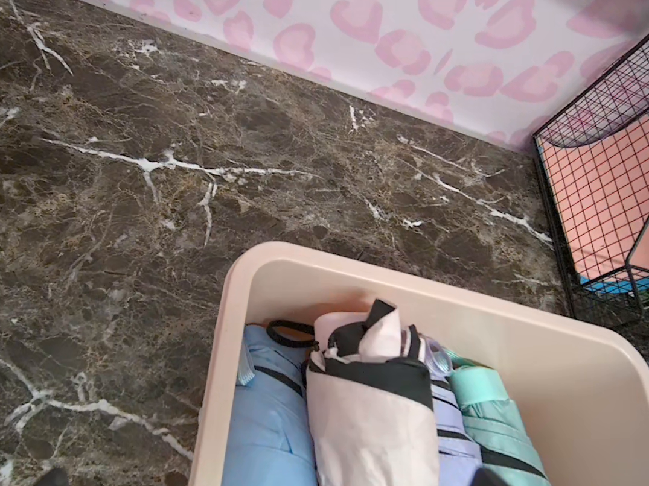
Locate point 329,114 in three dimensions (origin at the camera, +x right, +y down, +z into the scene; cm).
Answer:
(0.3, -15.3, 53.1)

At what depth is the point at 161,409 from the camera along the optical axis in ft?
0.98

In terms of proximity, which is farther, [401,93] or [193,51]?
[401,93]

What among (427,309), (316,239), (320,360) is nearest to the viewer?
(320,360)

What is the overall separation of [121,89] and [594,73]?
23.16 inches

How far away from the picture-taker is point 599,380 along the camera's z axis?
0.32m

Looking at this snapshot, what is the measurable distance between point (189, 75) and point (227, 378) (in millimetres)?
394

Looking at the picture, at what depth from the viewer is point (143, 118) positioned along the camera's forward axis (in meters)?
0.42

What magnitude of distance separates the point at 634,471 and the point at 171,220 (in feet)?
1.29

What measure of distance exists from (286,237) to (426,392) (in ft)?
0.77

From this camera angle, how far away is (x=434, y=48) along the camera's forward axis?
0.55 metres

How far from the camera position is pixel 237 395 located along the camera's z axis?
230mm

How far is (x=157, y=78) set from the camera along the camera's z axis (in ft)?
1.48

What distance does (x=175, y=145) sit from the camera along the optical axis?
1.368 feet

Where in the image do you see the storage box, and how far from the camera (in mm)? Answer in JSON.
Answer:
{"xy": [516, 329], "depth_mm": 299}

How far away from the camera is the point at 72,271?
0.32 meters

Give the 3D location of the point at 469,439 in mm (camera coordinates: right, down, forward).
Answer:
(97, 127, 290)

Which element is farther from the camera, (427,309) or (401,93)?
(401,93)
